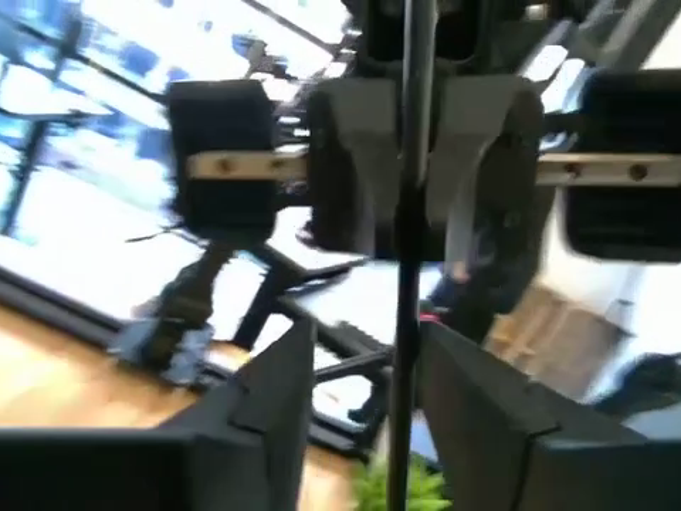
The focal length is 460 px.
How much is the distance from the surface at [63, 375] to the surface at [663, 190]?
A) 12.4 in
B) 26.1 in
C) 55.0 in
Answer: B) 26.1 in
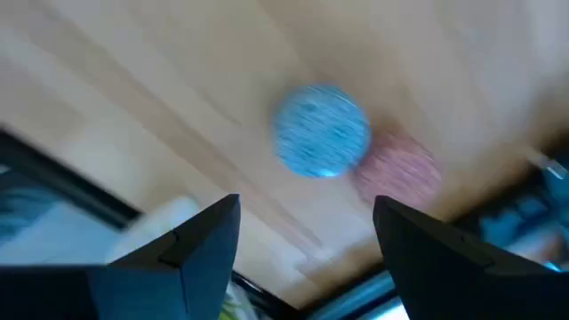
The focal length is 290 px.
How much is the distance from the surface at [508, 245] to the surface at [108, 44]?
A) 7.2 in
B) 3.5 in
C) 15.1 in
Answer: C) 15.1 in
